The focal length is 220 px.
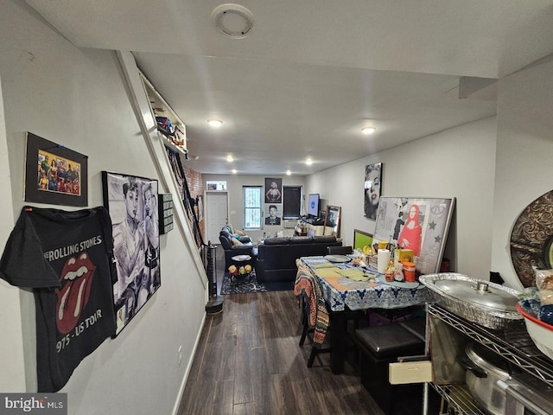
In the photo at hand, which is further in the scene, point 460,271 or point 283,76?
point 460,271

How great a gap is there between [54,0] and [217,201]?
24.6 feet

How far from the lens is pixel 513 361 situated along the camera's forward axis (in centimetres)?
72

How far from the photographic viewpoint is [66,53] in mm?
787

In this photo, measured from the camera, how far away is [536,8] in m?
0.67

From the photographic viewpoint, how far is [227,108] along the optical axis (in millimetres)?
1863

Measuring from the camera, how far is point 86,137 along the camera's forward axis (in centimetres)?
86

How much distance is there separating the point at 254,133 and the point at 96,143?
1897 mm

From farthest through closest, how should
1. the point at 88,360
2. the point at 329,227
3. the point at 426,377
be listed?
the point at 329,227 → the point at 426,377 → the point at 88,360

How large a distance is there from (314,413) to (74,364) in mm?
1781

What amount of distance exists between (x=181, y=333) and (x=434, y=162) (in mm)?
3232

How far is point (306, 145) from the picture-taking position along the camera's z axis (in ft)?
10.8

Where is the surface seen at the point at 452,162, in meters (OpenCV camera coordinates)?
(1.91, -0.48, 2.42)

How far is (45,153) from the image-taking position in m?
0.65

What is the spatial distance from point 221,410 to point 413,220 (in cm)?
283

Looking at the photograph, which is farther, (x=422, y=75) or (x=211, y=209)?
(x=211, y=209)

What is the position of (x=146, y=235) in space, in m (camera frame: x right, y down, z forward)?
(-0.76, 0.16, 1.30)

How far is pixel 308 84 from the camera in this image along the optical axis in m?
1.45

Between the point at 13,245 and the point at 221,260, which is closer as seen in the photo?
the point at 13,245

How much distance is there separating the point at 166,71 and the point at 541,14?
1631mm

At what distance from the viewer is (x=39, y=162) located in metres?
0.63

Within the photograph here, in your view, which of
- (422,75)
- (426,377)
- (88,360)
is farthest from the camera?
(422,75)

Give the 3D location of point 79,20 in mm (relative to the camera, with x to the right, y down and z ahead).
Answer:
(-624, -594, 708)
